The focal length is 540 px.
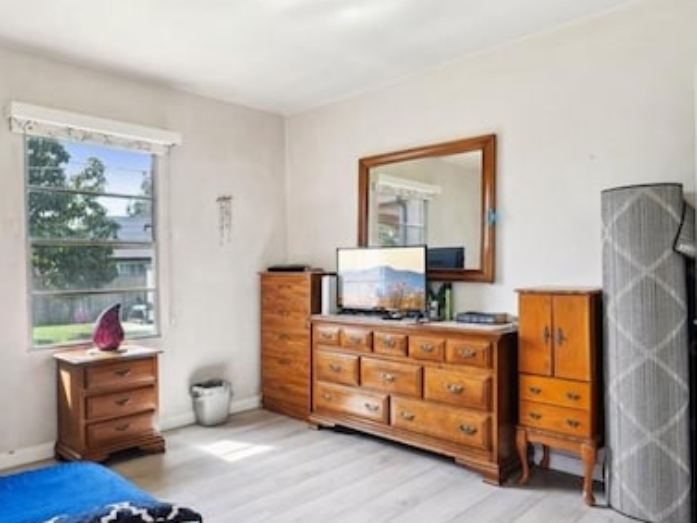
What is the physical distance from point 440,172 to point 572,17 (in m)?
1.20

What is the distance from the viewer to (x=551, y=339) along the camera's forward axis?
10.3 ft

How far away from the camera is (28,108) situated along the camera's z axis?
320 cm

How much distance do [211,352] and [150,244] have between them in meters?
1.03

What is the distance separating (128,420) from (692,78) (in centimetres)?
378

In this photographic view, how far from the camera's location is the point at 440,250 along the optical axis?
3.98 m

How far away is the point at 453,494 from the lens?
3.02 meters

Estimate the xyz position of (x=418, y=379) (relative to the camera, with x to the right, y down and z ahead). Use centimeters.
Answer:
(43, 77, 355)

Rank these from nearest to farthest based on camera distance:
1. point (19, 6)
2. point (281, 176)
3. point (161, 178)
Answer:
point (19, 6) < point (161, 178) < point (281, 176)

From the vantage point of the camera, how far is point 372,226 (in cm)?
442

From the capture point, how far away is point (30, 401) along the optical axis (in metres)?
3.24

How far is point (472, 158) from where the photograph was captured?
387cm

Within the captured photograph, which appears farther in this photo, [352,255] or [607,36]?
[352,255]

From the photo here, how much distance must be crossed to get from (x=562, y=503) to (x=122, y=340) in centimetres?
287

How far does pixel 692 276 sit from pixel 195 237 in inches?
127

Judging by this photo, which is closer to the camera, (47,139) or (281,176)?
(47,139)

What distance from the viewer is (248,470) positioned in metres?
3.23

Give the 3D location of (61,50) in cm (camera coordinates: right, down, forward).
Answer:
(-186, -136, 330)

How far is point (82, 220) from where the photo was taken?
3.59 meters

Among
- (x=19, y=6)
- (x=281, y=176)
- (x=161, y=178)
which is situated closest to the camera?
(x=19, y=6)

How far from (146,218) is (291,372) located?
170cm

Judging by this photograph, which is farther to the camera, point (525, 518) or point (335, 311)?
point (335, 311)

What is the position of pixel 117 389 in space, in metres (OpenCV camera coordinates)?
(-1.51, 0.83, 3.29)
